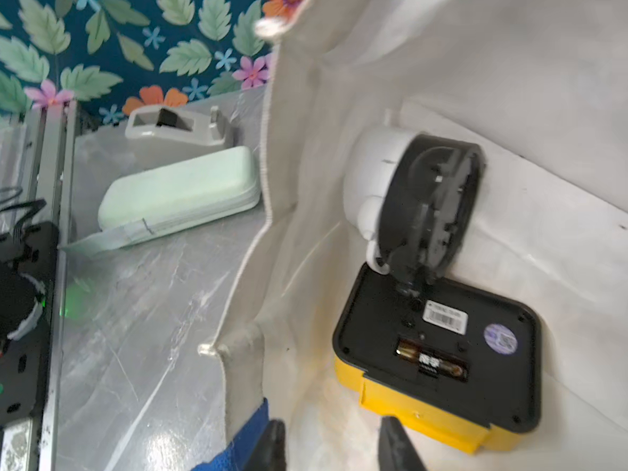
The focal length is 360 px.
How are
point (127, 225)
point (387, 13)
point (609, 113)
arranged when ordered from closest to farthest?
point (387, 13) → point (609, 113) → point (127, 225)

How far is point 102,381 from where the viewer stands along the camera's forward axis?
1.095 ft

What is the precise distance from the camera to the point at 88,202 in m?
0.452

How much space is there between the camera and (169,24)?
505mm

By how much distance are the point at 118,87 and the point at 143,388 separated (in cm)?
42.9

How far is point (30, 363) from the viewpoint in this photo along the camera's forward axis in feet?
1.102

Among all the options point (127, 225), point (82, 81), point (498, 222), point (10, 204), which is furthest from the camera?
point (82, 81)

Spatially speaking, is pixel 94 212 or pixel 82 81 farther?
pixel 82 81

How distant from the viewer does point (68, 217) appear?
438mm

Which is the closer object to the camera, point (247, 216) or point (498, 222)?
point (498, 222)

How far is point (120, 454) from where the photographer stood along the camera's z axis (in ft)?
0.987

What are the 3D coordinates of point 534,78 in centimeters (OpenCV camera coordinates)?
(12.9, -8.6, 20.6)

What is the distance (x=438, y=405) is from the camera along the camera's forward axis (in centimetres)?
23.5

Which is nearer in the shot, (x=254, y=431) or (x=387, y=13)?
(x=387, y=13)

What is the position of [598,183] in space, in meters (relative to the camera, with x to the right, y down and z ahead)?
(0.188, -0.032, 0.233)

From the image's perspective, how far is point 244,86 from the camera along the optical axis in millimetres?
602

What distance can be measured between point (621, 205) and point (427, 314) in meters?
0.141

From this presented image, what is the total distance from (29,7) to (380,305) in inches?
21.27

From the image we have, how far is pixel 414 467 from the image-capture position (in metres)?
0.076

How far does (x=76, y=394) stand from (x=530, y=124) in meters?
0.423

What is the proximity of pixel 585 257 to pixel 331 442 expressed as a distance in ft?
0.759

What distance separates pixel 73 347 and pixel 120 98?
1.222 feet

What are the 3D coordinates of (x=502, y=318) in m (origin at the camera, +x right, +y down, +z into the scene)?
(0.139, 0.057, 0.263)
